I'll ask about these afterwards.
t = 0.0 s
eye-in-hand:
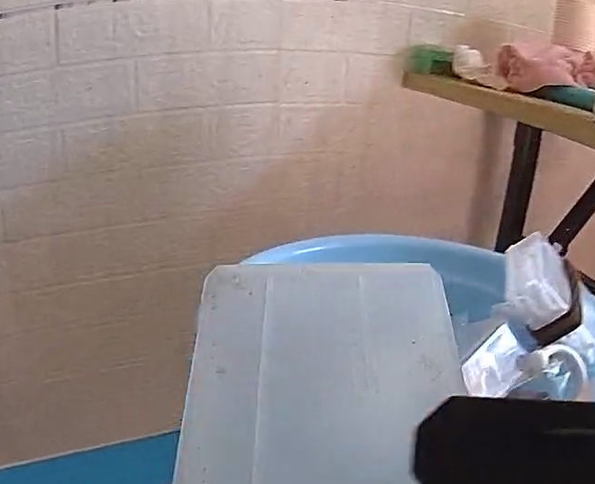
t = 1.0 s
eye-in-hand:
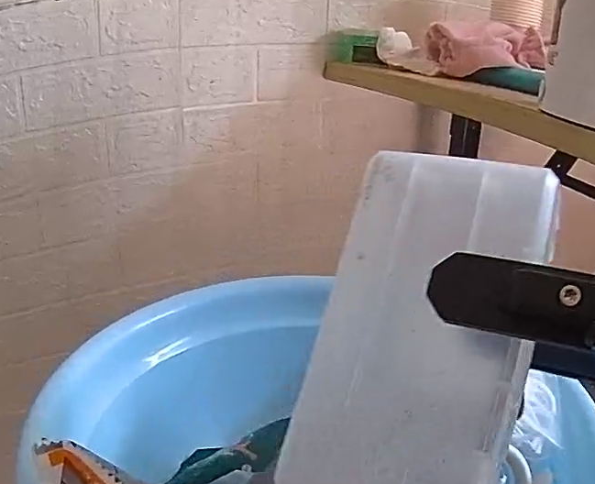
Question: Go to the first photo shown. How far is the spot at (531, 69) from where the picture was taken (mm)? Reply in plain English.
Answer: Estimated at 653 millimetres.

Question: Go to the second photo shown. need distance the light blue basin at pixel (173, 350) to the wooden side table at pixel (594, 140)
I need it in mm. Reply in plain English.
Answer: Roughly 330 millimetres.

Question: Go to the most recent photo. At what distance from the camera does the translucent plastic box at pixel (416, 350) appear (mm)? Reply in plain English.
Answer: Roughly 140 millimetres from the viewpoint.

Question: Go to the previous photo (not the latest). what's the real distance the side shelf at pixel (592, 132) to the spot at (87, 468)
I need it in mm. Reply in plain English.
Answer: It's about 521 millimetres.

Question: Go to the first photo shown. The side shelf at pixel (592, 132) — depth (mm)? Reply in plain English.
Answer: The depth is 494 millimetres.

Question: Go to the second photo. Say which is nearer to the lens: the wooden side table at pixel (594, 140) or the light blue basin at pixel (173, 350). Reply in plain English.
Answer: The light blue basin sits closer.

